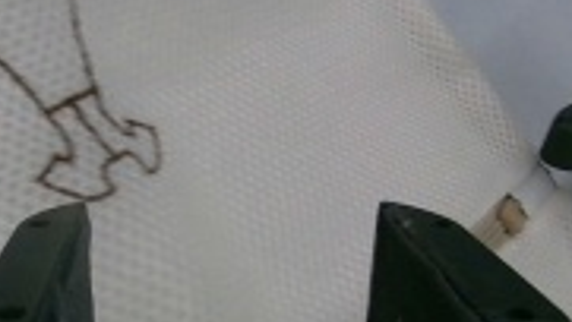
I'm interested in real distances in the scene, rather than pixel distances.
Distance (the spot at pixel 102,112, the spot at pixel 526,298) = 149 mm
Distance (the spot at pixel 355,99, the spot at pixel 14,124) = 146 mm
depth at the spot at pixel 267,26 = 274 mm
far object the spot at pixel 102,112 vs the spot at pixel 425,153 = The spot at pixel 425,153
